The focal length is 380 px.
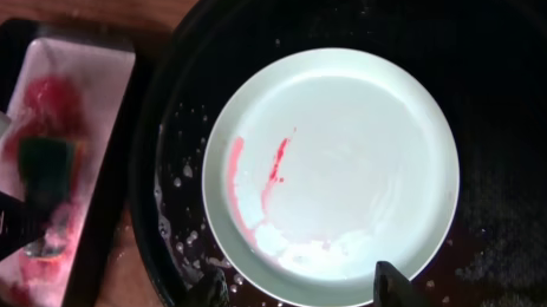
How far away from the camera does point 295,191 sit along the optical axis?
0.294 metres

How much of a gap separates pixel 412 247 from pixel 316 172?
0.087 meters

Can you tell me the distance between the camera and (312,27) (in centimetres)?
31.2

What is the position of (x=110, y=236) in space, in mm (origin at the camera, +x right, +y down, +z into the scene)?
(-145, 74, 347)

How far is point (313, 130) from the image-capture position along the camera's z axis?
11.70 inches

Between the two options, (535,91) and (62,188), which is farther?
(62,188)

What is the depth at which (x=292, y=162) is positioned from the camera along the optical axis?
0.299m

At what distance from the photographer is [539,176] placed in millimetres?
239

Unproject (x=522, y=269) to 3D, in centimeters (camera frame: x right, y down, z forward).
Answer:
(15.8, 7.4, 23.4)

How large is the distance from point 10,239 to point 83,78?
16.3 centimetres

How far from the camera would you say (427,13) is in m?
0.280

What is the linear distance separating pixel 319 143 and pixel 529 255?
15.8 cm

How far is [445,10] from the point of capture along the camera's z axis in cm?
27.5

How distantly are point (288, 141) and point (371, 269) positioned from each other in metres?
0.114

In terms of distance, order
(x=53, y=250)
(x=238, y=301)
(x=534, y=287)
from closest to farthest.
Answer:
(x=534, y=287), (x=238, y=301), (x=53, y=250)

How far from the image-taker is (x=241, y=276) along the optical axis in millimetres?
298

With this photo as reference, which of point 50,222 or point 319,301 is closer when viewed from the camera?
point 319,301

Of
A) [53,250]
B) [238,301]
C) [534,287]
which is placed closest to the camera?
[534,287]

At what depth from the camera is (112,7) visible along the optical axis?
40.0cm

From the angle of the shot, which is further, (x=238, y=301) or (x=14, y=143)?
(x=14, y=143)

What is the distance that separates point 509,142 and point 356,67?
118 millimetres

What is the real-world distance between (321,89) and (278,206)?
0.097 m

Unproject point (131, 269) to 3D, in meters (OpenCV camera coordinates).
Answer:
(-0.124, 0.103, 0.342)
